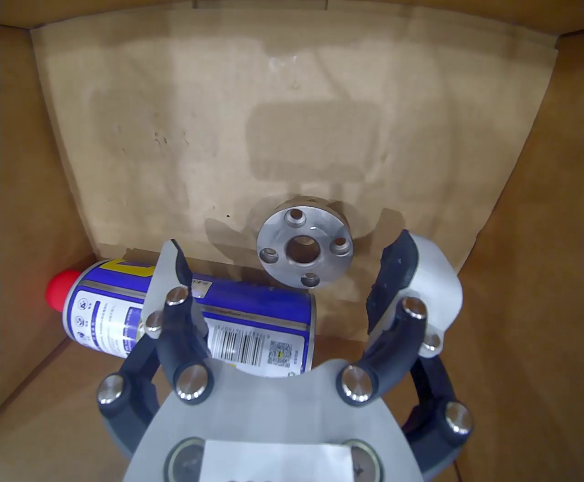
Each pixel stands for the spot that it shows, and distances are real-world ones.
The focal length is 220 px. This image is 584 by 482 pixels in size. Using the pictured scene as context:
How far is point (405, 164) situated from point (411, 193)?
1.8 cm

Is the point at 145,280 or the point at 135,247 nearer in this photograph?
the point at 145,280

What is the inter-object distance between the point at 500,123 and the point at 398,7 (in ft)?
0.25

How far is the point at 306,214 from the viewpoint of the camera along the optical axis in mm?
117

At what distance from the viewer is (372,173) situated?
0.402 ft

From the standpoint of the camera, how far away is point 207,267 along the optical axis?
0.17 m

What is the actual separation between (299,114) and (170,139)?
3.10 inches

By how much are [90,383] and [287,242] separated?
0.566 feet

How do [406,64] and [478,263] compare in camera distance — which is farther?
[478,263]

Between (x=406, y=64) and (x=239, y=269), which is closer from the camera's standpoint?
(x=406, y=64)

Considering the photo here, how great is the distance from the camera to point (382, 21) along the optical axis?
90 mm

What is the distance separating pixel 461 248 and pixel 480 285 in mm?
25

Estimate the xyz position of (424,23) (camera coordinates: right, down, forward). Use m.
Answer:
(0.064, -0.097, 0.088)

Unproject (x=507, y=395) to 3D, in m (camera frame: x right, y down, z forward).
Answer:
(0.113, 0.080, 0.096)

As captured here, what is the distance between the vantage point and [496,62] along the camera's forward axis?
0.292ft

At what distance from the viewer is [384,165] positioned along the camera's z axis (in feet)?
0.39

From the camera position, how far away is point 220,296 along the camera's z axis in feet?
0.45

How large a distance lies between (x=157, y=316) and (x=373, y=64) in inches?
5.67

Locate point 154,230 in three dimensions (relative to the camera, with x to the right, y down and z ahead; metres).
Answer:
(-0.099, -0.004, 0.164)

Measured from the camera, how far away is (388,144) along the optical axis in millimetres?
114

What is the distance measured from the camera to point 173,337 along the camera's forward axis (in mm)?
70
